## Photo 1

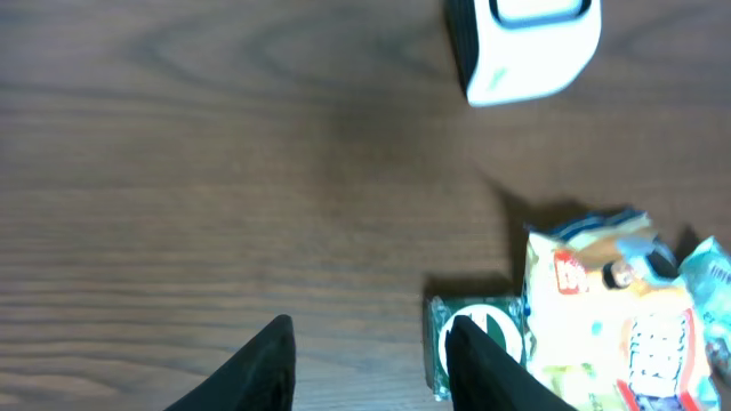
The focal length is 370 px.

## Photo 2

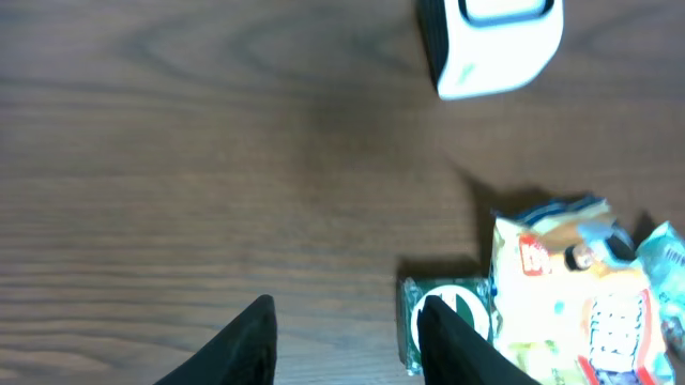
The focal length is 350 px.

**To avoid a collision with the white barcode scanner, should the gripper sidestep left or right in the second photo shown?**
Left

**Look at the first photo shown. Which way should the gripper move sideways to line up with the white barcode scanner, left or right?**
Right

